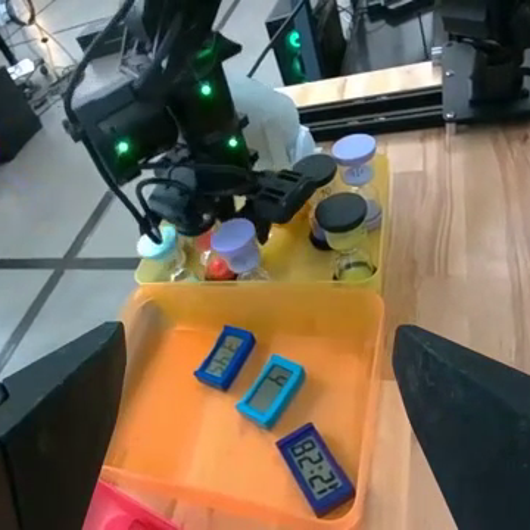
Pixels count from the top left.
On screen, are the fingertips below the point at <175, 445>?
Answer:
No.
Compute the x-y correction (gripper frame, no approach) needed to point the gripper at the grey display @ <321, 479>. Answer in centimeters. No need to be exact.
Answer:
Move the gripper 6cm right and 22cm down.
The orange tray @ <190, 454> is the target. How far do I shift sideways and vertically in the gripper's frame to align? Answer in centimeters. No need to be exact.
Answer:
You'd move 4cm left and 24cm down.
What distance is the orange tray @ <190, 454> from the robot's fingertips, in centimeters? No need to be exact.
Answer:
Looks like 35cm.
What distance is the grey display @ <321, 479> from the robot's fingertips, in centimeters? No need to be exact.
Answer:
Looks like 29cm.
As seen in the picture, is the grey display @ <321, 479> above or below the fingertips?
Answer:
In the picture, the grey display @ <321, 479> is below the fingertips.
